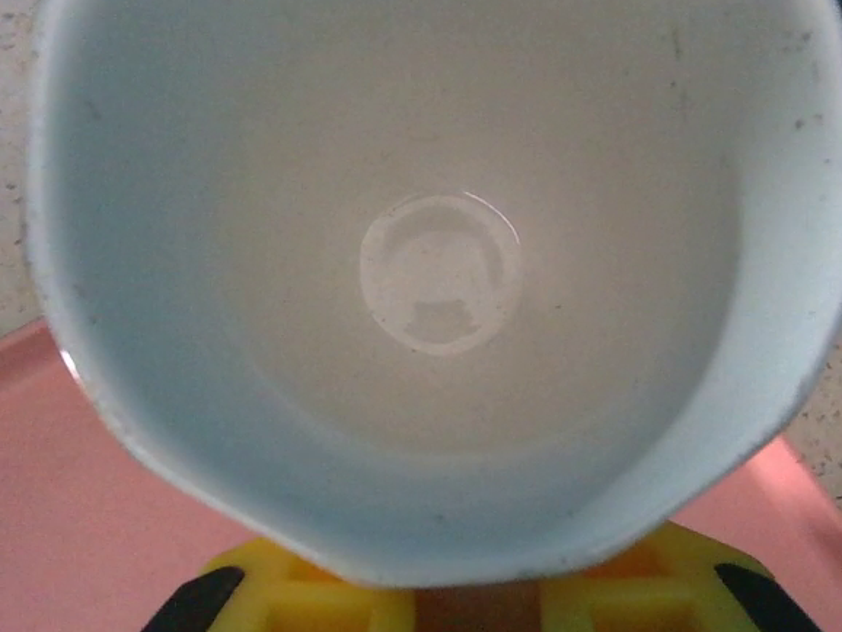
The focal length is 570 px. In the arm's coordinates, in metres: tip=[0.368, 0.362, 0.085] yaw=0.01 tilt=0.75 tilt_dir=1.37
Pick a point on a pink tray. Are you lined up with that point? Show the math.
Pink tray: at (102, 538)
Spot straight below the gripper: (429, 482)
Error right in the picture ~ -0.081 m
Error up in the picture ~ -0.012 m
Picture right, in the arm's axes = (cos(yaw), sin(yaw)) = (cos(0.01), sin(0.01)) = (1.000, 0.010)
Picture up, in the arm's axes = (-sin(yaw), cos(yaw)) = (-0.010, 1.000)
Move = error right * picture right + error up * picture up = -0.081 * (1.000, 0.010) + (-0.012) * (-0.010, 1.000) = (-0.081, -0.013) m
New position = tip + move = (0.368, 0.362) + (-0.081, -0.013) = (0.287, 0.349) m
Length of the move = sqrt((-0.081)**2 + (-0.013)**2) = 0.082 m
Lined up (within 0.02 m)? 0.082 >= 0.02, so no
